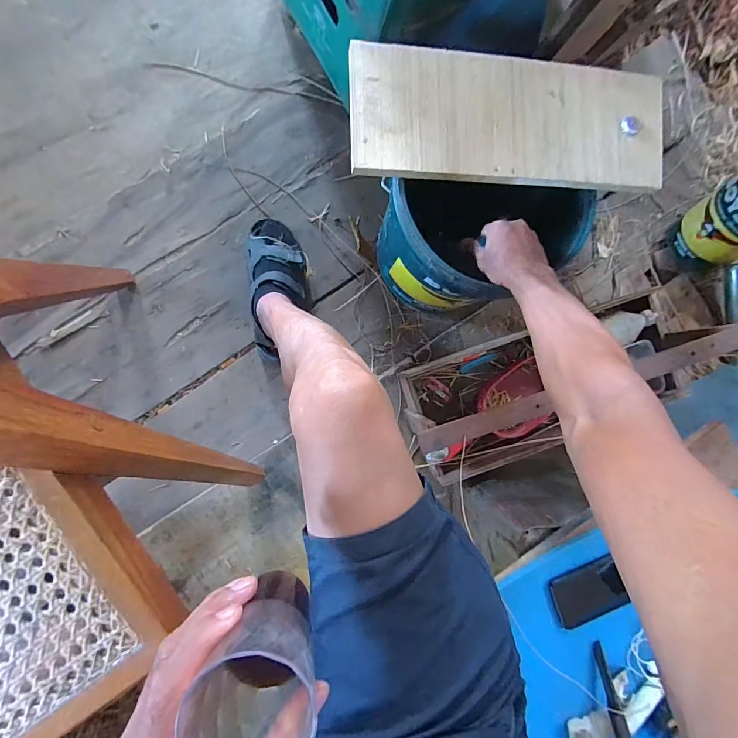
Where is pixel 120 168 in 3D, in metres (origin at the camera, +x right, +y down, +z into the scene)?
(-0.486, -0.392, 0.758)

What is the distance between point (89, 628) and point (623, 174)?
2.717 feet

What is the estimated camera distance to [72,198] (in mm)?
741

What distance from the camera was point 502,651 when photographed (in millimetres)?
371

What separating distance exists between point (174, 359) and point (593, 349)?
2.393 feet

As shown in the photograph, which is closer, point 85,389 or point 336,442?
point 336,442

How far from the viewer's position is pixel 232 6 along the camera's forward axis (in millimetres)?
780

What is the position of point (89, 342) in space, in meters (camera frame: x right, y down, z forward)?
(-0.537, -0.051, 0.744)

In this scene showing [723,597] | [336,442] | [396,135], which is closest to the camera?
[723,597]

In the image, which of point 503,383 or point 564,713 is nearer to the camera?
point 564,713

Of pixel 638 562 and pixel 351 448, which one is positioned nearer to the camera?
pixel 638 562

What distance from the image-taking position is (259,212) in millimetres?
813

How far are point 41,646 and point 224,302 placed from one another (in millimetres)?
606

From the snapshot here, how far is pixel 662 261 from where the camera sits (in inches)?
39.33

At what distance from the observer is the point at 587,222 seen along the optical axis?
0.58 meters

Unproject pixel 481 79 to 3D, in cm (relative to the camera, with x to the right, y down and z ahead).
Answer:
(15.6, -40.1, 53.9)

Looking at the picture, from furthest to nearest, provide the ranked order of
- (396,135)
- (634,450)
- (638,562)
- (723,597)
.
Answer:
(396,135), (634,450), (638,562), (723,597)

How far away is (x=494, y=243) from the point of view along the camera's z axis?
20.77 inches

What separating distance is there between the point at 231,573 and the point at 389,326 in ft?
1.98

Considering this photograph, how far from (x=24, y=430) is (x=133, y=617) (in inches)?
7.20

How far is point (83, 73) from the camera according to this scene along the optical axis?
73.5 cm

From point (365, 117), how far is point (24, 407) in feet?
1.60

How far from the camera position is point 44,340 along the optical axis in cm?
72.9
